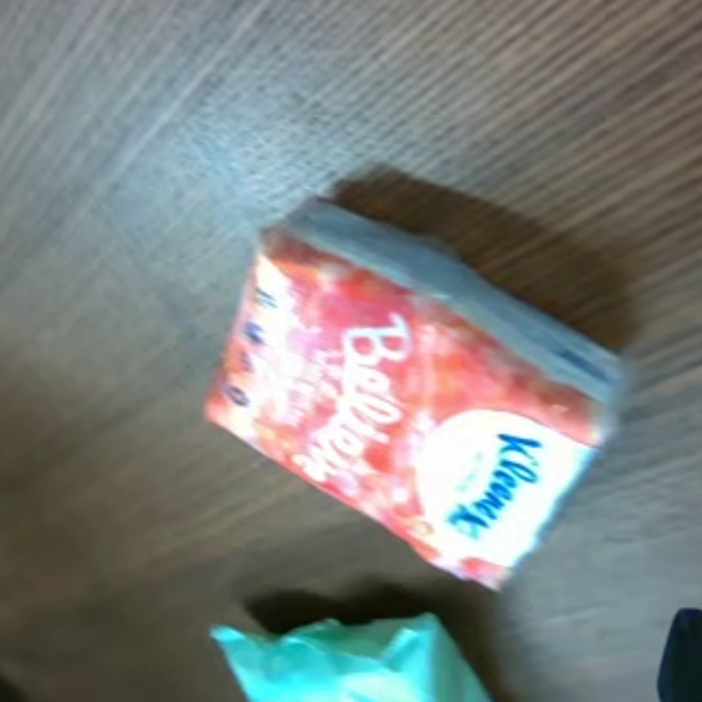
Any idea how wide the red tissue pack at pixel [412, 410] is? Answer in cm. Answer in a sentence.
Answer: The red tissue pack at pixel [412, 410] is approximately 7.1 centimeters in width.
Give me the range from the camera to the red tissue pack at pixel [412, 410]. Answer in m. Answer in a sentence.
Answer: Along the camera's viewing axis, the red tissue pack at pixel [412, 410] is 0.137 meters out.
